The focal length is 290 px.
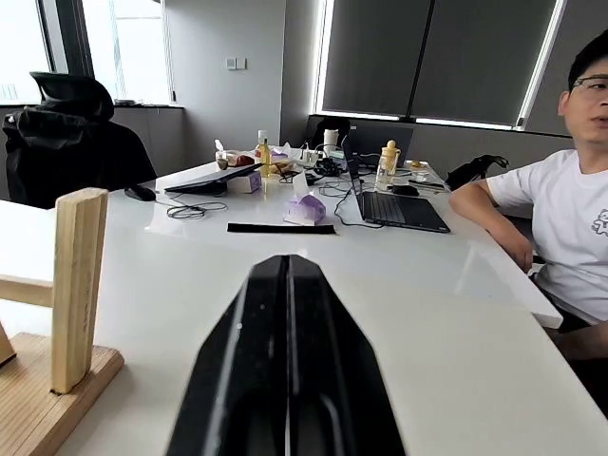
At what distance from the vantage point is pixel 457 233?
819 mm

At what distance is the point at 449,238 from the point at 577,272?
30.1 centimetres

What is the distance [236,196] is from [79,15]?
5.183 feet

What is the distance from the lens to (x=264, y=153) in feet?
3.854

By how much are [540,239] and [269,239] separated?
0.743 m

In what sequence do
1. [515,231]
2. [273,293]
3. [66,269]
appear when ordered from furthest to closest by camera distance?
[515,231] > [66,269] > [273,293]

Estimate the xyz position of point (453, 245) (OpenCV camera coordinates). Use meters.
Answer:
(0.408, 0.001, 0.740)

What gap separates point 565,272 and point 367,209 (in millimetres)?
529

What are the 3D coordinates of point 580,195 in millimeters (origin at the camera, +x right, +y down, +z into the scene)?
(679, -119, 679)

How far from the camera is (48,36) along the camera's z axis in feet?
4.914

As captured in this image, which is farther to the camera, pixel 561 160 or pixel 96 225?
pixel 561 160

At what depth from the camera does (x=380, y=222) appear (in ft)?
2.740

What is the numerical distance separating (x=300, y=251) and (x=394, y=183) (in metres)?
0.749

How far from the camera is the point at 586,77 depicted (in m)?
0.586

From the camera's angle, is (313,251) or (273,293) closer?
(273,293)

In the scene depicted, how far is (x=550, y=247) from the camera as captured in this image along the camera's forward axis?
2.504 ft

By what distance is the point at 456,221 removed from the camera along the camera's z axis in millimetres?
897

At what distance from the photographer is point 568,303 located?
73.9 centimetres

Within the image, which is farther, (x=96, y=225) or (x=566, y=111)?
(x=566, y=111)

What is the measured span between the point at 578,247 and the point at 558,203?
0.388ft

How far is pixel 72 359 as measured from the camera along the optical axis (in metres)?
0.268

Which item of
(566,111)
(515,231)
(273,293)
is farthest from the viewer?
(515,231)

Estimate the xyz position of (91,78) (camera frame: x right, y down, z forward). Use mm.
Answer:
(-642, -530, 911)
